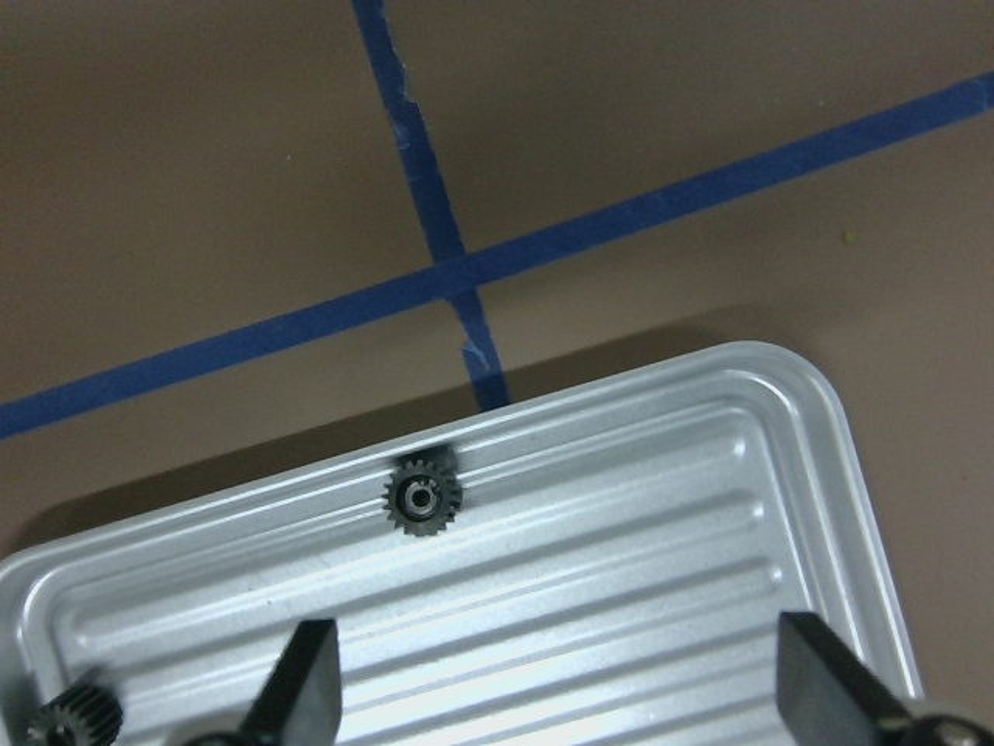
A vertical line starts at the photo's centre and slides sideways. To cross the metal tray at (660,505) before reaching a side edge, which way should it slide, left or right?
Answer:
Right.
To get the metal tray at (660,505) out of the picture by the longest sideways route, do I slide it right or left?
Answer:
Left.
